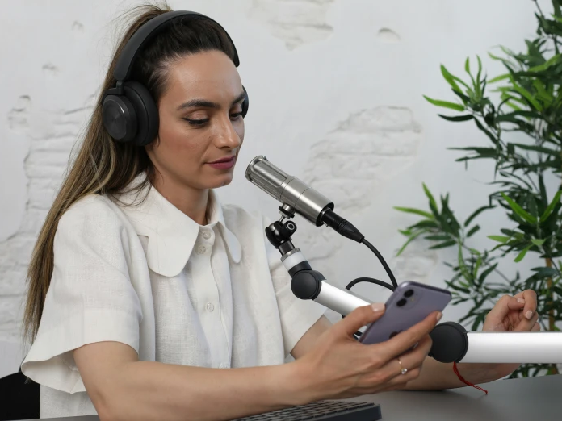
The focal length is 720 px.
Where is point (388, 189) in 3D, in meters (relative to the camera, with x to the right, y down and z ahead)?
(0.39, -0.08, 2.62)

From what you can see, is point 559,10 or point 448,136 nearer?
point 559,10

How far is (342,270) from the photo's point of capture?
101 inches

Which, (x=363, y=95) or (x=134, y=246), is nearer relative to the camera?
(x=134, y=246)

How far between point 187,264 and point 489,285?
163cm

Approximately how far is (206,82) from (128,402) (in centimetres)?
56

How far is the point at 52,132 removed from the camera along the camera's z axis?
2.20 meters

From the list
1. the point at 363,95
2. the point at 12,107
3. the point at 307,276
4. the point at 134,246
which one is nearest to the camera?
the point at 307,276

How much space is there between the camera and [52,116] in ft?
7.22

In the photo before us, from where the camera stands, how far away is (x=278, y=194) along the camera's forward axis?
3.46ft

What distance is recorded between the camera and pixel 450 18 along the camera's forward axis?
2663 millimetres

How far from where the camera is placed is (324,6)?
8.29 ft

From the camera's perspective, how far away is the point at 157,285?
1247 mm

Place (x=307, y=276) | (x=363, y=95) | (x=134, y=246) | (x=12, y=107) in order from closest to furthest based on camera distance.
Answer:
(x=307, y=276) < (x=134, y=246) < (x=12, y=107) < (x=363, y=95)

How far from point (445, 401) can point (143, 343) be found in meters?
0.48

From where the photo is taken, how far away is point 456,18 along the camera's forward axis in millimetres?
2668

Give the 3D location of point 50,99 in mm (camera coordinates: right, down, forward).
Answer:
(-697, -336, 2190)

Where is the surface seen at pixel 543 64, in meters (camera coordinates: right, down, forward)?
(0.79, -0.44, 2.16)

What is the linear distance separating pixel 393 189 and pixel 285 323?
1.29 meters

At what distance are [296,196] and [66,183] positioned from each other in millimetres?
518

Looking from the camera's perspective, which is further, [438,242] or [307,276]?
[438,242]

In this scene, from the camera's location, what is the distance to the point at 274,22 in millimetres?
2460

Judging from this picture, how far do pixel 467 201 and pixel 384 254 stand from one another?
0.38 m
